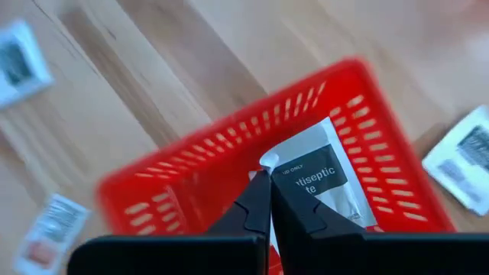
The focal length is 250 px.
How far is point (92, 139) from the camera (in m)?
0.18
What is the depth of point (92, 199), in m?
0.18
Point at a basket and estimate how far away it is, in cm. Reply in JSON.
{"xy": [169, 195], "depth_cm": 17.1}
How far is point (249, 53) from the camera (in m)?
0.18
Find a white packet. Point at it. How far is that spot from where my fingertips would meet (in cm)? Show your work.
Where the fingertips would meet: at (272, 180), depth ≈ 10.9 cm
White packet: at (55, 230), depth ≈ 19.0 cm
Forward = object depth − fingertip depth = 19.0 − 10.9 = 8.1 cm
Right of the fingertips ≈ -16.1 cm
Down from the fingertips ≈ 5.3 cm
Total distance = √(forward² + right² + down²) = √(8.1² + (-16.1)² + 5.3²) = 18.8 cm
